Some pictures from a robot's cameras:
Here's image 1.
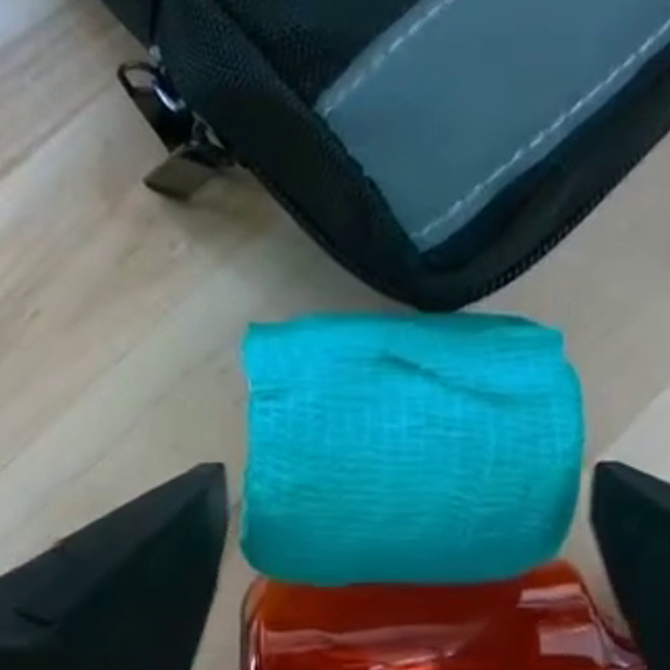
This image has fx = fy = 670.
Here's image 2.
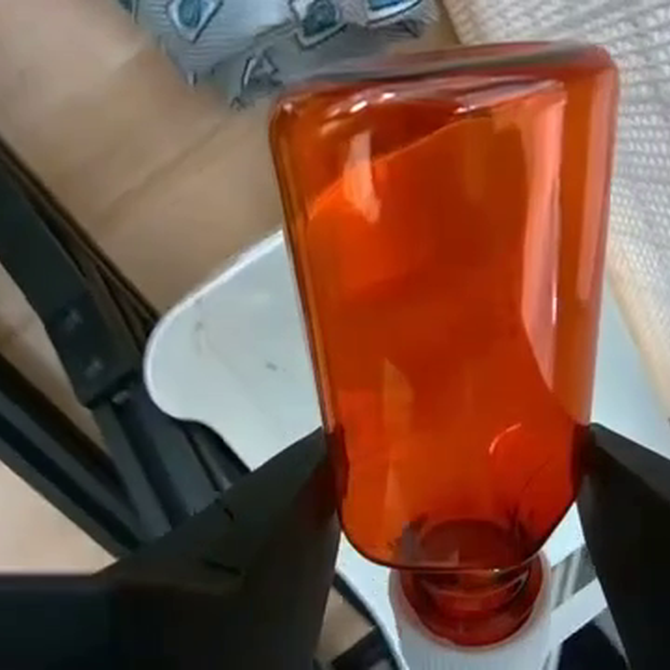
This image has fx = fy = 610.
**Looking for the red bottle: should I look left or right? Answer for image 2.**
right

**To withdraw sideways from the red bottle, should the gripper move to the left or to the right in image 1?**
left

